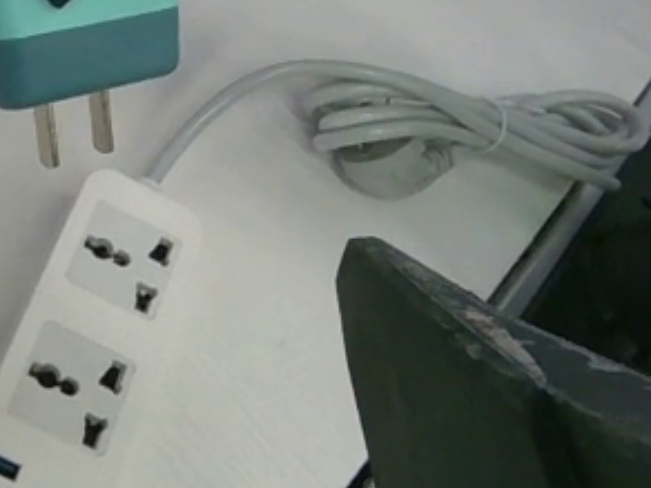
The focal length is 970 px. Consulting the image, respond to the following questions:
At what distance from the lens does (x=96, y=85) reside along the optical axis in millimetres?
174

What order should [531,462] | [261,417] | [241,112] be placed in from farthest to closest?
[241,112] > [261,417] > [531,462]

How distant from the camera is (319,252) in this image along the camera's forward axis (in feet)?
1.345

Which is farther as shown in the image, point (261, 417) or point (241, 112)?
point (241, 112)

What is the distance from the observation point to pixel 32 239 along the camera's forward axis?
346 mm

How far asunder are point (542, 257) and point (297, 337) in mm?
136

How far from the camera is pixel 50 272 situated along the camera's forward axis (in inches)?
12.31

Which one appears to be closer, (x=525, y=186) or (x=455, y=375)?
(x=455, y=375)

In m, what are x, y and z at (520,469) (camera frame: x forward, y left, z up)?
(0.096, -0.017, -0.020)

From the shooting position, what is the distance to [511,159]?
1.601ft

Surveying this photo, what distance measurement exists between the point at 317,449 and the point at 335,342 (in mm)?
44

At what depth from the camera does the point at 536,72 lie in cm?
52.3

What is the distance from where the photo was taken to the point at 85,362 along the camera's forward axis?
30.8 cm

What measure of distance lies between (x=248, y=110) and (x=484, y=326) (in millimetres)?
318

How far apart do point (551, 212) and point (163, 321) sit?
227 millimetres

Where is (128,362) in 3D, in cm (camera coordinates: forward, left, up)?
(31.6, 6.5, -3.9)

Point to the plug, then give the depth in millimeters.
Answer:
(54,23), 162 millimeters

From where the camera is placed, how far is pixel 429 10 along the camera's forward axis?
1.649ft
